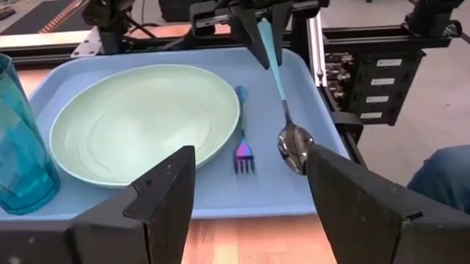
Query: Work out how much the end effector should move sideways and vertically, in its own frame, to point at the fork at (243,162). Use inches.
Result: It's 0.7 inches to the right and 5.0 inches down.
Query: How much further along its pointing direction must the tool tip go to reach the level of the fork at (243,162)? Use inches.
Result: 8.8 inches ahead.
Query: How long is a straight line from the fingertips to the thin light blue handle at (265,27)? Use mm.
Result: I'd put it at 307 millimeters.
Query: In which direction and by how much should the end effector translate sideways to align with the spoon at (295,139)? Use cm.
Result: Something like 7.2 centimeters to the right.
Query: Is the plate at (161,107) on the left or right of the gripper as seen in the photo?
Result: Easy: left.
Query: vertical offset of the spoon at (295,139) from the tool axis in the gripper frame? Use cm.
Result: It's 8.8 centimeters down.
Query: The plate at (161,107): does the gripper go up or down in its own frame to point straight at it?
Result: Move the gripper down.
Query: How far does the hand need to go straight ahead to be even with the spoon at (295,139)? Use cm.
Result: Estimated 20.6 centimeters.
